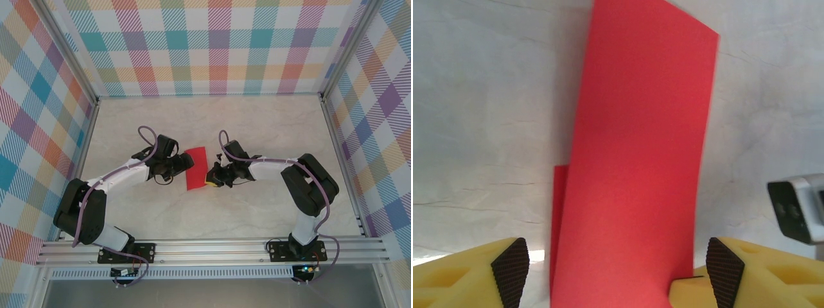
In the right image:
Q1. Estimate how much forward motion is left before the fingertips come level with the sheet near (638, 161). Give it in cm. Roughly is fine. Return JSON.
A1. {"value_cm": 8}

